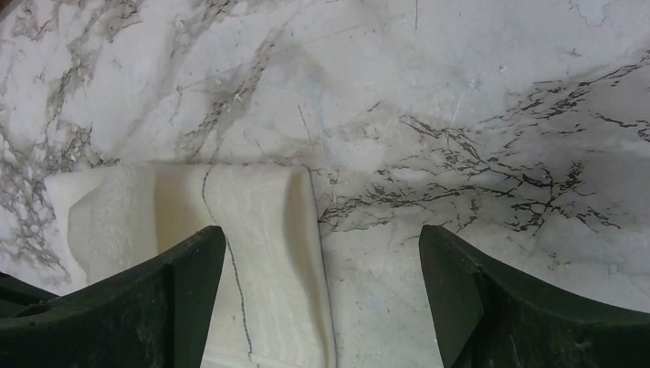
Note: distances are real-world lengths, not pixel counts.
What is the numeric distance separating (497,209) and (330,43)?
0.379 feet

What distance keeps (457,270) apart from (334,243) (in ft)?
0.417

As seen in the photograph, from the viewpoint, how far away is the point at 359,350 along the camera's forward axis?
23.0 cm

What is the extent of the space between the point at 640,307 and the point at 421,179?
100 millimetres

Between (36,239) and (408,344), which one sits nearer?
(408,344)

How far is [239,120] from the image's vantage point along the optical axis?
0.250 m

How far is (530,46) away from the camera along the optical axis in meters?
0.151

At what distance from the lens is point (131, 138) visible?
32.6 cm

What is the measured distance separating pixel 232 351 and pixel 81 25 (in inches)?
11.46

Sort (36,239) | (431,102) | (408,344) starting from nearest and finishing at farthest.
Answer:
(431,102) → (408,344) → (36,239)

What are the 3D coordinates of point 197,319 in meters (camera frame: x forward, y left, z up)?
(0.120, 0.038, -0.041)

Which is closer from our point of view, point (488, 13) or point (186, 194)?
point (488, 13)

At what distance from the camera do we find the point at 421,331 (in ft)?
0.670

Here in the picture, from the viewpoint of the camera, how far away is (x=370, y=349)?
0.226 metres

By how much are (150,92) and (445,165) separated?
0.228 meters

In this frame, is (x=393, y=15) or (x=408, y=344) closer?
(x=393, y=15)

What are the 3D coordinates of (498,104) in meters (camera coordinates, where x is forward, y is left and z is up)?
(0.162, -0.073, 0.033)

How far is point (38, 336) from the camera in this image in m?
0.058

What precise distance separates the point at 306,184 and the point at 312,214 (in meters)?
0.017

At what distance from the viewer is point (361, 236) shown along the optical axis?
215 mm

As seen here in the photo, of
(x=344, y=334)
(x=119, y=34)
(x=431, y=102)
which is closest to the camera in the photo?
(x=431, y=102)

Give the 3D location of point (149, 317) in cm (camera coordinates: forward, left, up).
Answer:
(9.0, 3.9, -3.0)

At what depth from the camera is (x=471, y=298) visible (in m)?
0.093
